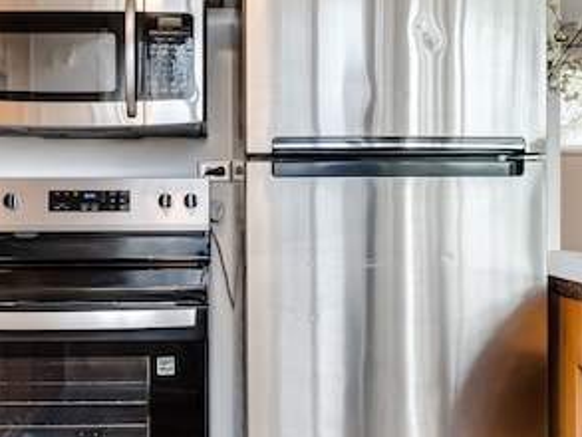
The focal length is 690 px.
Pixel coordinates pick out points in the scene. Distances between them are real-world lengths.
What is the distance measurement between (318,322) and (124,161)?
1.02m

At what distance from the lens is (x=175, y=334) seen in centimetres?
159

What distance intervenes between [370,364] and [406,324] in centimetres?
12

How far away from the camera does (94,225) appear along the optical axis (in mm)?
2136

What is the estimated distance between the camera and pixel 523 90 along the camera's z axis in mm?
1633

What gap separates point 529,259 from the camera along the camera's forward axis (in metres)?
1.62

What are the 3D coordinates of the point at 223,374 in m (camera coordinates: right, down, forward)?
(-0.23, 0.53, 2.31)

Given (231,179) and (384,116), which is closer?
(384,116)

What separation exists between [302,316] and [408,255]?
278 mm

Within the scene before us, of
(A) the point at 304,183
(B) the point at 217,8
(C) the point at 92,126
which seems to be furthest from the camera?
(B) the point at 217,8

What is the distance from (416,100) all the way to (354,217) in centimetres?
30

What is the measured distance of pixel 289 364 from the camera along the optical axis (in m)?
1.58

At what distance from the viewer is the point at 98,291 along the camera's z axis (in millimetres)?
1651

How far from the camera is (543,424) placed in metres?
1.62

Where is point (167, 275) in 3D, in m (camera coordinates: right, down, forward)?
(-0.36, 0.16, 1.98)

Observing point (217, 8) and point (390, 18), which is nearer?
point (390, 18)

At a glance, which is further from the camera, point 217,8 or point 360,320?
point 217,8

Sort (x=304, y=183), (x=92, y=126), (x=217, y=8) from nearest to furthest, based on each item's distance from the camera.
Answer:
(x=304, y=183) < (x=92, y=126) < (x=217, y=8)

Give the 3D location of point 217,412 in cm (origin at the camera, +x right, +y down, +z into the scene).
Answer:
(-25, 65, 231)

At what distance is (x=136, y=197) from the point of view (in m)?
2.15

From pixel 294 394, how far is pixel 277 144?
575 millimetres

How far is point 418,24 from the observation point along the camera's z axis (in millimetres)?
1588

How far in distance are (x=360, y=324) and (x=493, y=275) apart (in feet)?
1.08
